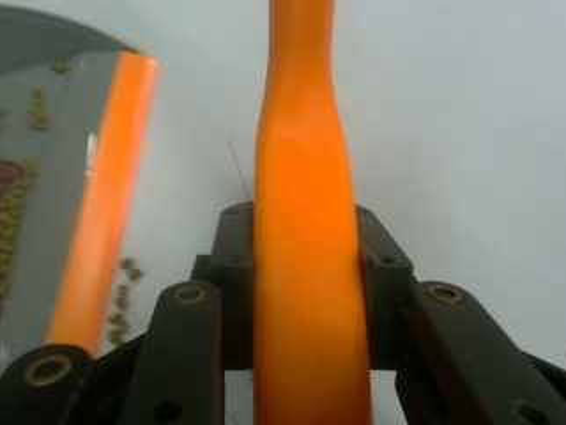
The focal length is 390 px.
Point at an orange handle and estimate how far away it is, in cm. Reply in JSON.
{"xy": [310, 323], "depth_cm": 7.6}
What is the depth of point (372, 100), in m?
0.170
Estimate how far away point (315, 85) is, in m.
0.099
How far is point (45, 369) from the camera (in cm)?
5.8
